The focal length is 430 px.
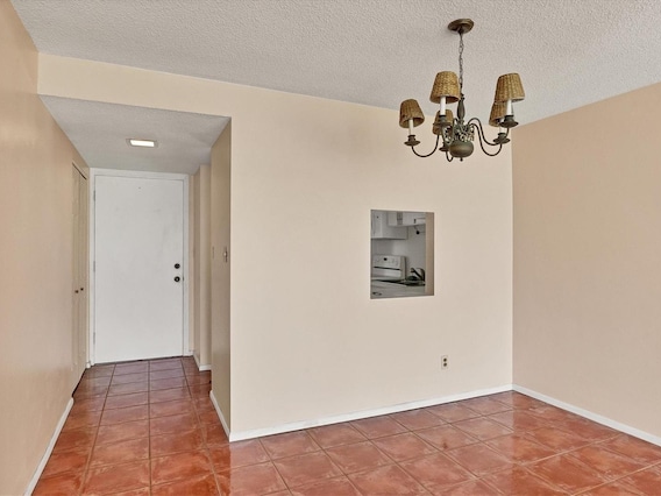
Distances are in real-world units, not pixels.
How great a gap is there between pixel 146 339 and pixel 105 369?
526 mm

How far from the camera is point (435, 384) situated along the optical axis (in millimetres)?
3624

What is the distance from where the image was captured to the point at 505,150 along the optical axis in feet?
12.9

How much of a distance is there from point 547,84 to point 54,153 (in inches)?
132

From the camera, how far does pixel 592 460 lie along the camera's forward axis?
8.66ft

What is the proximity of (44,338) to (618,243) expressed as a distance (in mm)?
3872

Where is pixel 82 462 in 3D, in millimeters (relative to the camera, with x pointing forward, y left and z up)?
(2657, 1503, -1300)

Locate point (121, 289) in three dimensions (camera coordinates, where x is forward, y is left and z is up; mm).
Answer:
(4971, 2369, -469)

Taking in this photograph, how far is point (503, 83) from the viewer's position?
1967 mm

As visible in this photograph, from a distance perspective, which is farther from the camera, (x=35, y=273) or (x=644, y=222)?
(x=644, y=222)

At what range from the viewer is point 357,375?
3.33 meters

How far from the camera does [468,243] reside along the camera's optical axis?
3773 millimetres

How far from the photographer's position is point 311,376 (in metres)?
3.18

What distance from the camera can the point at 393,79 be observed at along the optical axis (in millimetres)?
2860

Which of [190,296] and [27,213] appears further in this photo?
[190,296]

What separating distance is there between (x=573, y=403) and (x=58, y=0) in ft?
13.8

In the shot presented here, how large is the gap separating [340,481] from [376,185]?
6.77 feet

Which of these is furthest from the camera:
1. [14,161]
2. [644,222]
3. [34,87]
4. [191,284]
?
[191,284]

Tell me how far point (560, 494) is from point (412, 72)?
8.43ft

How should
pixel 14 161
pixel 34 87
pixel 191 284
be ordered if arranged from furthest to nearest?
pixel 191 284, pixel 34 87, pixel 14 161

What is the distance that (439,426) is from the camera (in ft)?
10.4

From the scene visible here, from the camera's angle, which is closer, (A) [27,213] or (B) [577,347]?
(A) [27,213]

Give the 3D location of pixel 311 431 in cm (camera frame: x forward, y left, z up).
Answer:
(311, 14, -131)
